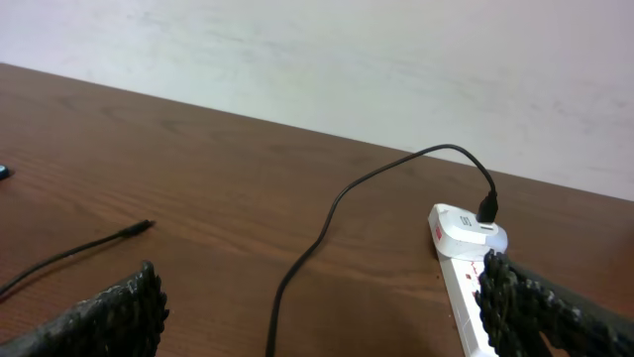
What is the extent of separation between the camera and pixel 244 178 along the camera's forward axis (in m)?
0.44

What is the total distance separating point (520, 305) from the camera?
0.244 feet

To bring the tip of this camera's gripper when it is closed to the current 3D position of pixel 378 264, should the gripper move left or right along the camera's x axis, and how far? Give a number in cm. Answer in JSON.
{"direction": "right", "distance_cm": 7.0}

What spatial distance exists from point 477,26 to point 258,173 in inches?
16.13

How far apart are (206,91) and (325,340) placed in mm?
511

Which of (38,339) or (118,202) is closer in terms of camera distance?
(38,339)

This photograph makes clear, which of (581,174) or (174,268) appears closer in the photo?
(174,268)

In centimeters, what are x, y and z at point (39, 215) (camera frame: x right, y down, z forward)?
(-28.3, 4.0, 32.7)

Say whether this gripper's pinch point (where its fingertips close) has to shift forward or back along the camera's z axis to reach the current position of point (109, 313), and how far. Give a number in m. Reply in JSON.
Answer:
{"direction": "back", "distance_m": 0.022}

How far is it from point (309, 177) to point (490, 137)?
349mm

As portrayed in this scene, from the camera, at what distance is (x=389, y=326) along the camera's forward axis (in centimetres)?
28.0

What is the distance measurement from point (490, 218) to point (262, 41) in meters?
0.45

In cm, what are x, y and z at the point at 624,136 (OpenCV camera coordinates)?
(52.7, -6.9, 54.2)

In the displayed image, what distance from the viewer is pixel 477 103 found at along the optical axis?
55.3cm

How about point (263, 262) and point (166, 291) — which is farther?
point (263, 262)

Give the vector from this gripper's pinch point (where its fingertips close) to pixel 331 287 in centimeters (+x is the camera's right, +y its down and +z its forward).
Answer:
(1.7, 7.0, 21.3)

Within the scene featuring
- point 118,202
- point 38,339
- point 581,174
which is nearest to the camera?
point 38,339

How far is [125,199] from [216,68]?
0.32m

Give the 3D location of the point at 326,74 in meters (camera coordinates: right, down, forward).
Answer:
(0.022, -0.180, 0.567)

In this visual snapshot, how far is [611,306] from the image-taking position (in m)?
0.35

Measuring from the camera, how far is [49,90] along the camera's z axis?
0.59m

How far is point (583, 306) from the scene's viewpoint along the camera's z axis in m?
0.06

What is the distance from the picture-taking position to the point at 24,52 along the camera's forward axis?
2.092 ft

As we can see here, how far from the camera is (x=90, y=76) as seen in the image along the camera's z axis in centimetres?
63.9

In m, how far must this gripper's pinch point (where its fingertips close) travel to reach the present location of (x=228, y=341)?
0.19

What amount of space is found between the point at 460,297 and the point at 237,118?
479mm

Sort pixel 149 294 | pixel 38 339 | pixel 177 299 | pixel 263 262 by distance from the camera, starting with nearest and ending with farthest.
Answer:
pixel 38 339
pixel 149 294
pixel 177 299
pixel 263 262
